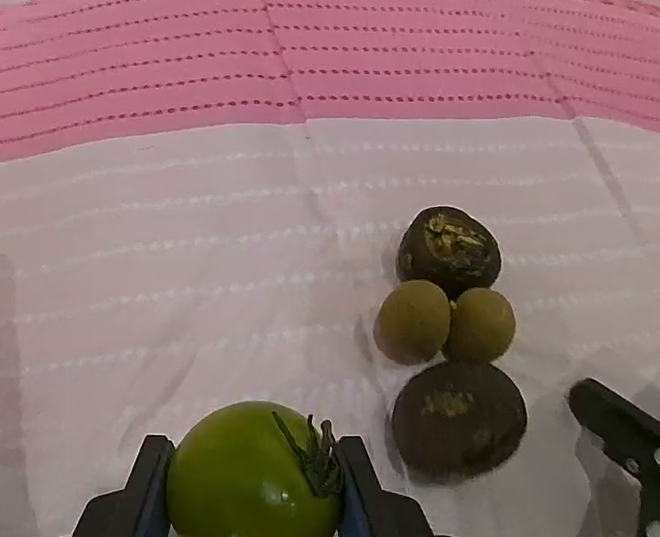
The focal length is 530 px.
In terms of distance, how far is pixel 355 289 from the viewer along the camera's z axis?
7.44 inches

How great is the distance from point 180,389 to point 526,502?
0.121 meters

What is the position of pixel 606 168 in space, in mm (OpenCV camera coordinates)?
(142, -53, 243)

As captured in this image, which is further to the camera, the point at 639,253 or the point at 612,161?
the point at 612,161

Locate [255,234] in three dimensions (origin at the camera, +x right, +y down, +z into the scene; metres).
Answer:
(-0.027, -0.013, 0.196)

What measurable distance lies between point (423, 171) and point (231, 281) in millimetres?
95

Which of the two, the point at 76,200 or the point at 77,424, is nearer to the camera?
the point at 77,424

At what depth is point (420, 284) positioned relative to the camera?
0.169 meters

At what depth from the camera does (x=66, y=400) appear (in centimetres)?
15.5

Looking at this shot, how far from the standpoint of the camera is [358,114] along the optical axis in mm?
235

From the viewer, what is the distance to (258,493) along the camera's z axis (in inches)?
3.51

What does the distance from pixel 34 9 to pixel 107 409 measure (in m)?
0.257

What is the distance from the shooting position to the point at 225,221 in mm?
197

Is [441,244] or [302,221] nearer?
[441,244]

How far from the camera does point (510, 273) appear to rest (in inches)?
7.95

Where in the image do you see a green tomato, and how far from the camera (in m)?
[250,493], 0.089 m

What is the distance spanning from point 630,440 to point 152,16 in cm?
29.6

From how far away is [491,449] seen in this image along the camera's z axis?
0.141 m
